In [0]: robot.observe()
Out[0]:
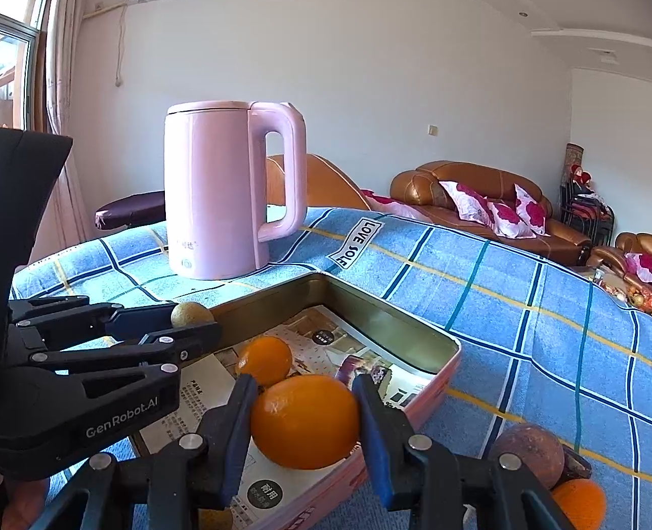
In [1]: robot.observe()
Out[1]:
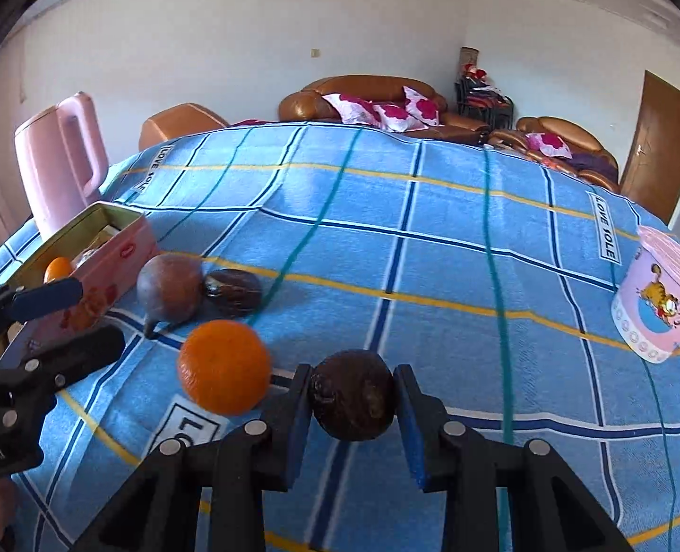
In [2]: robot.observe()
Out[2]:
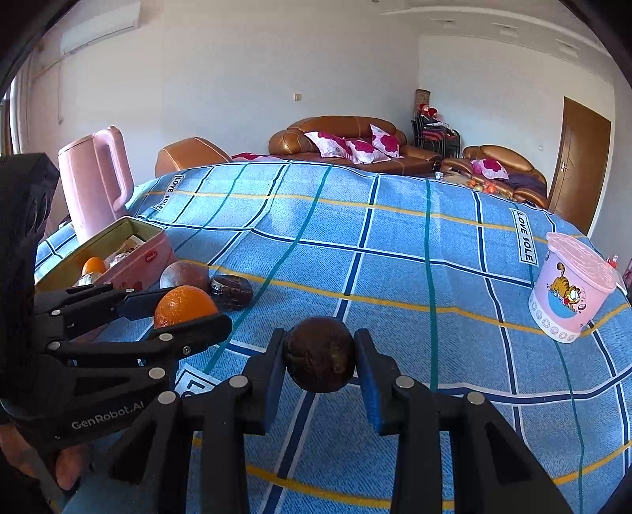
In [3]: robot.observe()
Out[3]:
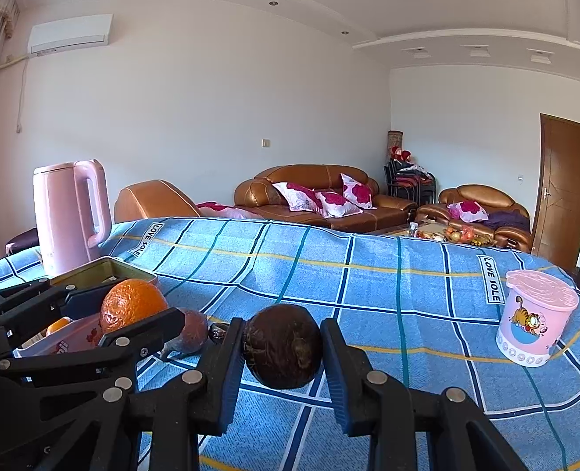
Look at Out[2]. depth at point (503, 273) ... 23.3 cm
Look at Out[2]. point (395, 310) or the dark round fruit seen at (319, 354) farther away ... point (395, 310)
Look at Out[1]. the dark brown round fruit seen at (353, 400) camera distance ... 9.5 cm
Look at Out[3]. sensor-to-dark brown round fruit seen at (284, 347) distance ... 9.6 cm
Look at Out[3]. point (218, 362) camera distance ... 8.2 cm
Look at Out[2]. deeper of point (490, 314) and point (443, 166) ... point (443, 166)
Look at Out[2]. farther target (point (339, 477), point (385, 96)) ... point (385, 96)
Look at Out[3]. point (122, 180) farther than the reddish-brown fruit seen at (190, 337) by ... 175.1 cm
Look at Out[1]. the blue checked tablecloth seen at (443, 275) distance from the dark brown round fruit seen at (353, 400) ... 13.7 cm
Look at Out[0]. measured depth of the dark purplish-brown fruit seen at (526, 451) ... 11.5 cm
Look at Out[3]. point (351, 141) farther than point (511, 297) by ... 335.4 cm
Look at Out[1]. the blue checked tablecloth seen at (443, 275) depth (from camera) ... 20.3 cm
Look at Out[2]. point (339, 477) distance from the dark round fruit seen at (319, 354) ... 7.7 cm
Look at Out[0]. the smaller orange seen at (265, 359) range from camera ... 19.5 cm
